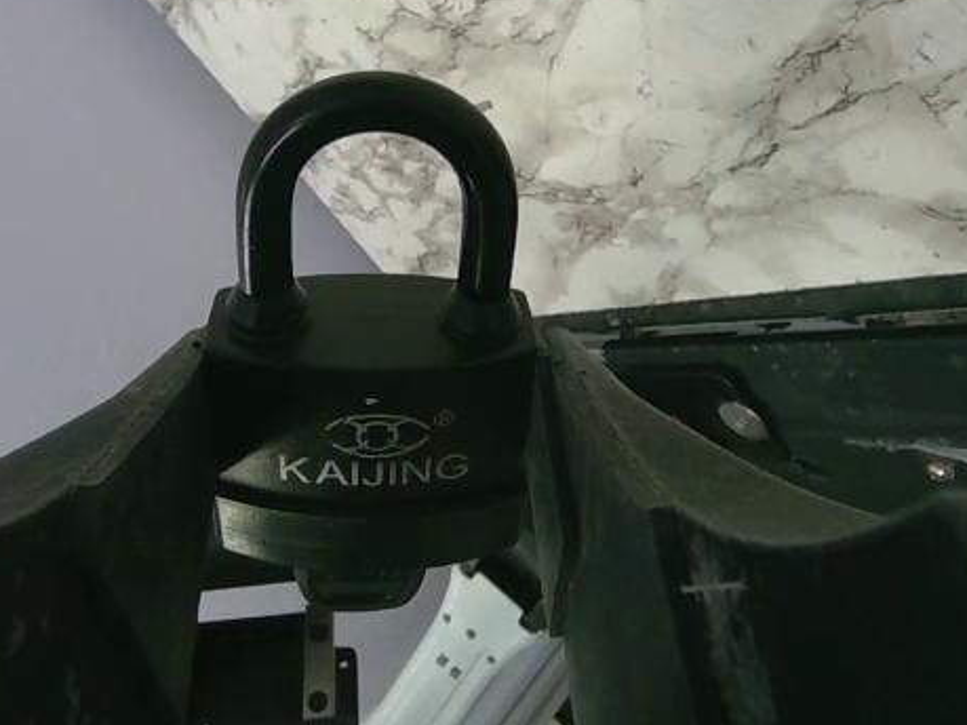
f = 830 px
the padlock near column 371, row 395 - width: 0.052 m
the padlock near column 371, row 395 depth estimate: 0.125 m
